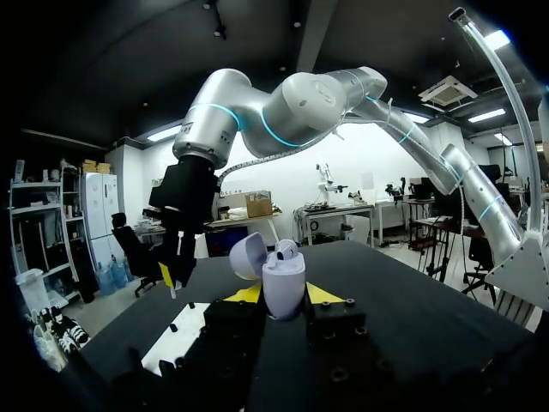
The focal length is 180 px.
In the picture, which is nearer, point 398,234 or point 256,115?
point 256,115

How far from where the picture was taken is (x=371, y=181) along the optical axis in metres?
2.687

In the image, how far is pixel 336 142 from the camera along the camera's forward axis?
309.4 centimetres

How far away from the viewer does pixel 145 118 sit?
2.367m

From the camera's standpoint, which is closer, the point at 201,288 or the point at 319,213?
the point at 201,288

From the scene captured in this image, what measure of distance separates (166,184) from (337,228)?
315.6 centimetres

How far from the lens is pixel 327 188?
8.758 feet

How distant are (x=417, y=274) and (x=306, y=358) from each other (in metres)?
0.311

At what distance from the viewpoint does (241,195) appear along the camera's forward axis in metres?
2.822

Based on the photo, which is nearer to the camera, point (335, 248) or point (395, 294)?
point (395, 294)

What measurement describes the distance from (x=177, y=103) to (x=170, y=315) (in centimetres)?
358.7

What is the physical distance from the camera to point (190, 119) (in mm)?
213

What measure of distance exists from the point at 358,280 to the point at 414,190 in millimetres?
2721

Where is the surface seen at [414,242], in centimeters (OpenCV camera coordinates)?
(204.0, 42.0, 235.3)

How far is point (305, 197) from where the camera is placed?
309.2 centimetres

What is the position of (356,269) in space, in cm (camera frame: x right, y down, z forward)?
(17.7, 13.5, 42.6)

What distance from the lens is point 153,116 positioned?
93.94 inches
